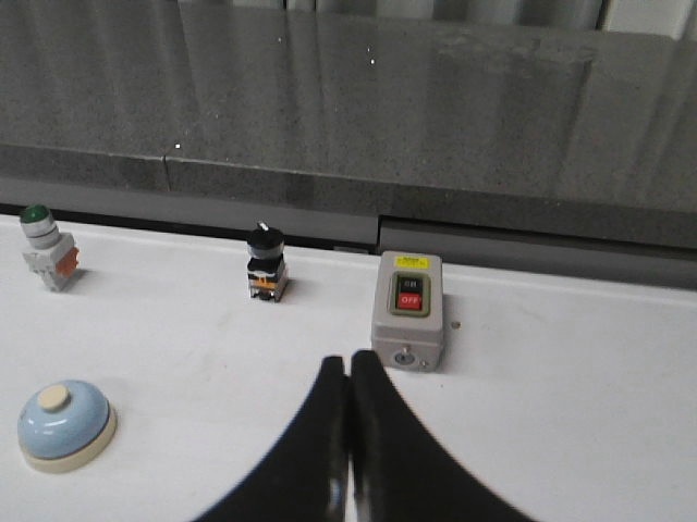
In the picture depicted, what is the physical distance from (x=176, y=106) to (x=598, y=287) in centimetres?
51.7

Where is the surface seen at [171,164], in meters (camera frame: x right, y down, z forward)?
(-0.176, -0.085, 0.545)

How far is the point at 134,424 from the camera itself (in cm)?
40.5

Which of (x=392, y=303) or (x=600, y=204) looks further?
(x=600, y=204)

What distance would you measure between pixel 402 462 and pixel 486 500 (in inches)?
0.50

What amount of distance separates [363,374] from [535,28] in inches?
41.25

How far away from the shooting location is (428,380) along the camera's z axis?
0.45m

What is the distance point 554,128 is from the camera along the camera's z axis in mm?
631

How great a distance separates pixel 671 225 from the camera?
496mm

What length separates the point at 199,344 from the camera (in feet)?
1.55

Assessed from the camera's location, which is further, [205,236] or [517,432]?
[205,236]

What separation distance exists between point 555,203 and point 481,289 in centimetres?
10.9

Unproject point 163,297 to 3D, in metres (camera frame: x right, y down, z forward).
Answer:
(-0.175, 0.047, 0.520)

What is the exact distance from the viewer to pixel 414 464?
0.07m

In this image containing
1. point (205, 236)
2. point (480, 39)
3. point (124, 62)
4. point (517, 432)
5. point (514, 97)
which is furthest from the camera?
point (480, 39)

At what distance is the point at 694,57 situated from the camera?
0.88 meters

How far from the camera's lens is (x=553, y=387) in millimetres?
443

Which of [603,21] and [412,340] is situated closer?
[412,340]

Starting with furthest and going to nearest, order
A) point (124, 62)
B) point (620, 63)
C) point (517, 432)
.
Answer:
point (620, 63) > point (124, 62) > point (517, 432)

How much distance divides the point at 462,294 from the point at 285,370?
19.5cm

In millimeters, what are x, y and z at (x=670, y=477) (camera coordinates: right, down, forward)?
(230, 162, 381)

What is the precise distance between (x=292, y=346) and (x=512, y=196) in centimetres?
24.7

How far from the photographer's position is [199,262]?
0.56 metres
